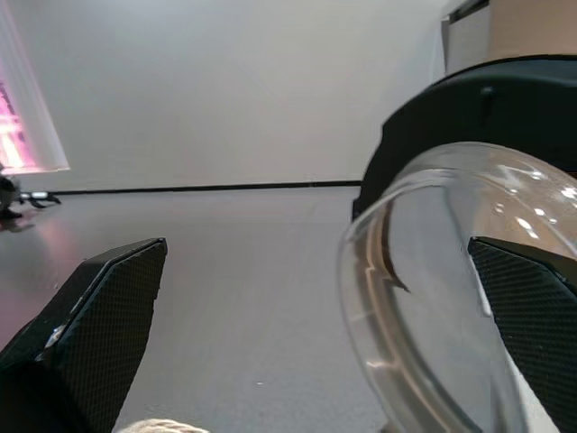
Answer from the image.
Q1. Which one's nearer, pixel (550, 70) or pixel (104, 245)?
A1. pixel (550, 70)

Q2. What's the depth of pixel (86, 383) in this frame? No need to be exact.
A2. 3 inches

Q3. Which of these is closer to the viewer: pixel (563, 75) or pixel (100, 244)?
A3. pixel (563, 75)

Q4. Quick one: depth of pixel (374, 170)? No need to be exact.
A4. 14 inches

